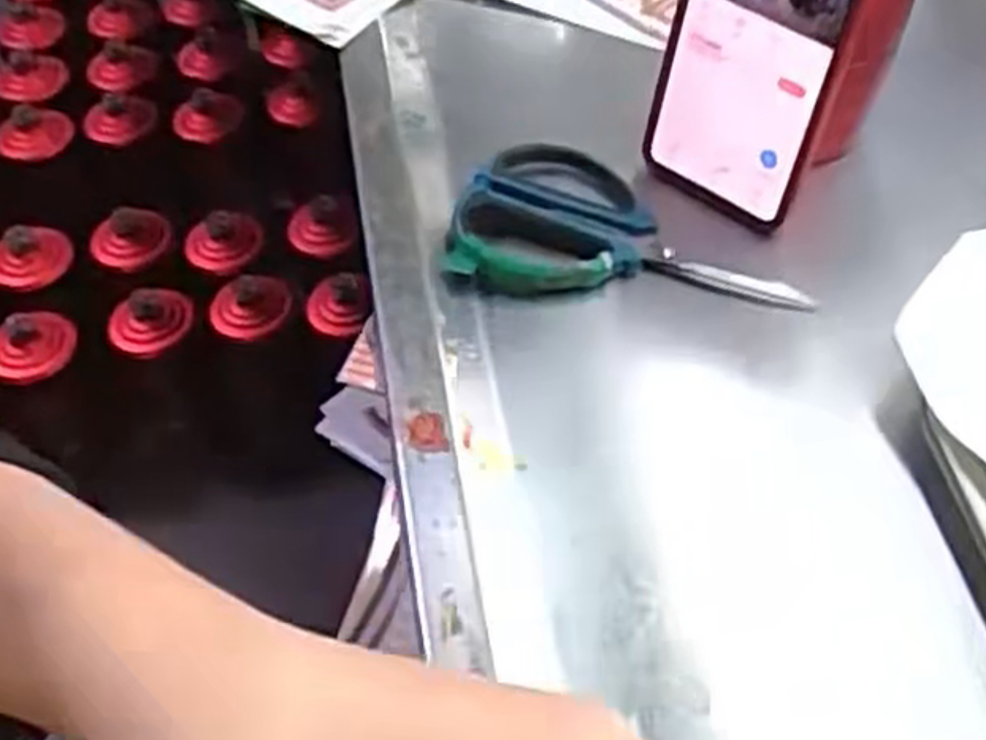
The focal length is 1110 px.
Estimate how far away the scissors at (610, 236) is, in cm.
51.3
